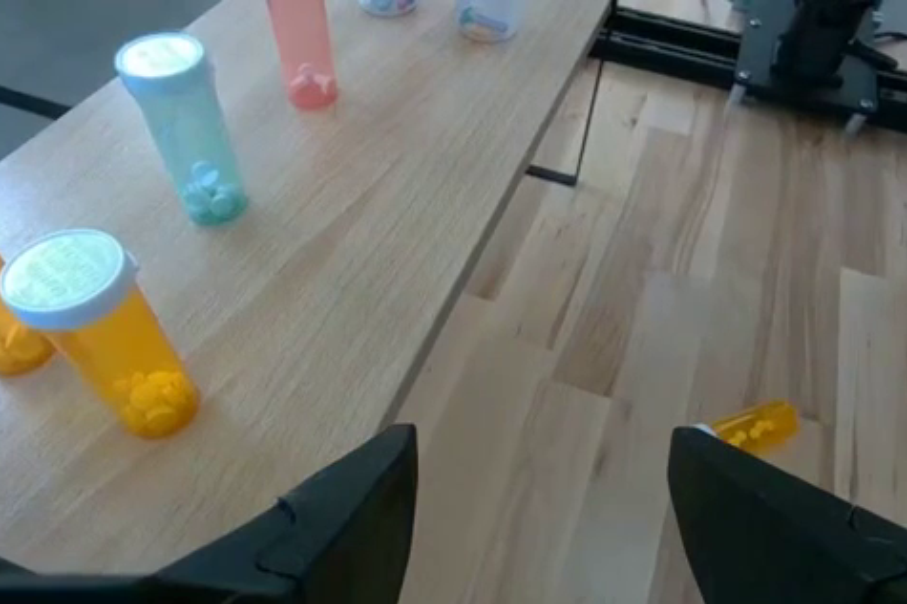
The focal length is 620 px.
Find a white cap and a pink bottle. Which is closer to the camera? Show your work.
White cap: at (67, 278), depth ≈ 14.1 cm
Pink bottle: at (310, 96), depth ≈ 28.4 cm
Compare the depths: 14.1 < 28.4
Answer: white cap
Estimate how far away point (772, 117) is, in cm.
57.0
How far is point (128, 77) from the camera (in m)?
0.192
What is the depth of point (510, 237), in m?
0.455
